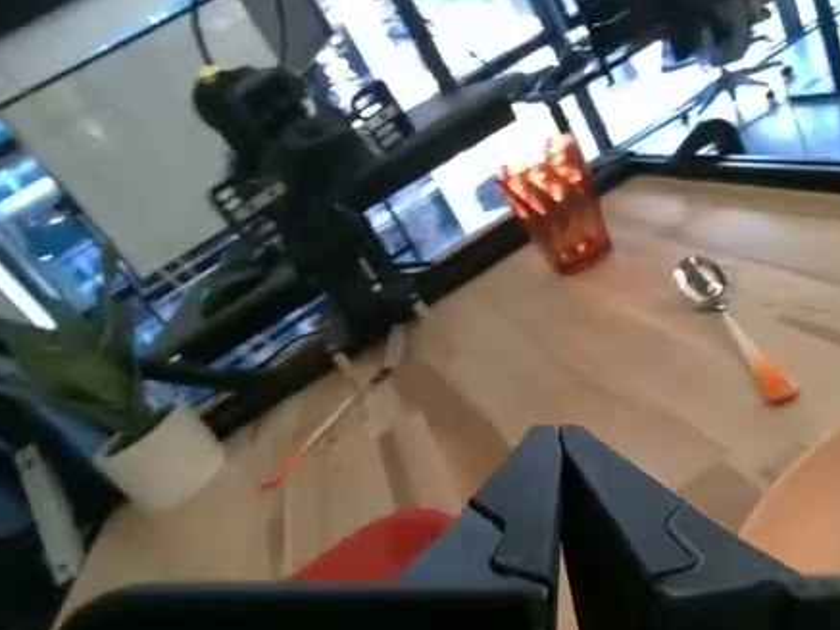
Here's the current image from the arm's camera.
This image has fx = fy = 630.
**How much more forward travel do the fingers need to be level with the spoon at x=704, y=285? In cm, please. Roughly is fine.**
about 34cm

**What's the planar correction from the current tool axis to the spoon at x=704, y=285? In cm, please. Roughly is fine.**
13cm to the right, then 6cm down

